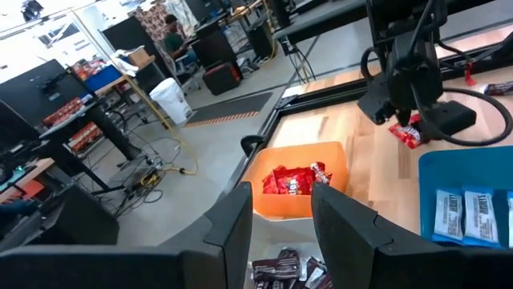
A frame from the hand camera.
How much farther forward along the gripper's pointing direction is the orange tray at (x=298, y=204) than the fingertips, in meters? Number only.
0.262
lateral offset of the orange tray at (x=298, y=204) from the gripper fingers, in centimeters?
right 5.2
